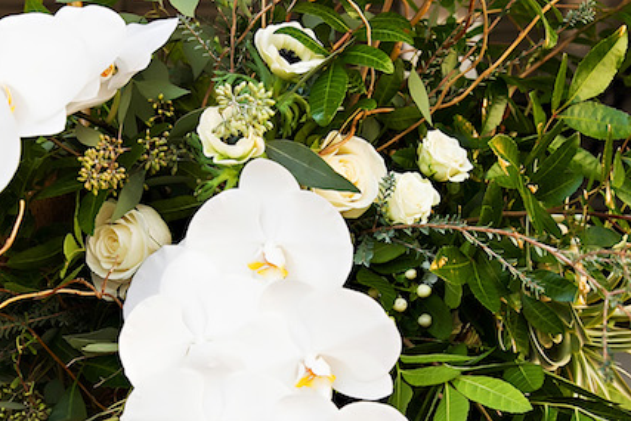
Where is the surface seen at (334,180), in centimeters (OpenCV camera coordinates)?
(1, -2, 61)

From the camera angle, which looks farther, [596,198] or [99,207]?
[596,198]

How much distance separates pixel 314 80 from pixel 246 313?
0.18 m

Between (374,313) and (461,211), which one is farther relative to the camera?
(461,211)

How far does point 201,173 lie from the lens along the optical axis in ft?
2.22

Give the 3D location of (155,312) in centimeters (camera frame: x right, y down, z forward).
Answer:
(-9, 6, 56)

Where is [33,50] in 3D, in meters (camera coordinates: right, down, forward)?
(-0.16, -0.09, 0.60)

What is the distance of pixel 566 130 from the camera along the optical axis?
728 millimetres

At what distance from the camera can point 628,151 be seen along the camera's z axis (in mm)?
700

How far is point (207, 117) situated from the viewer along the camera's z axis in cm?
64

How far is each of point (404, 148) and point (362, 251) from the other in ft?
0.34

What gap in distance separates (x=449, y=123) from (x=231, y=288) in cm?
25

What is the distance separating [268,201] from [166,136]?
11 cm

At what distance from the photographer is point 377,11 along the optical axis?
2.70 ft

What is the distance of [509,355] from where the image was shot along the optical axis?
0.68 meters

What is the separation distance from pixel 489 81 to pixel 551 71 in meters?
0.11

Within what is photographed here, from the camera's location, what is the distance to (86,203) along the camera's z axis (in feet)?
2.09

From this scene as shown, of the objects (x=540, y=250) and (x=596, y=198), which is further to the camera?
(x=596, y=198)

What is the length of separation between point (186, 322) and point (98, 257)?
0.10 meters

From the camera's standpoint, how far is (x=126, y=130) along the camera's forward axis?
665mm

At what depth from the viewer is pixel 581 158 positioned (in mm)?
681
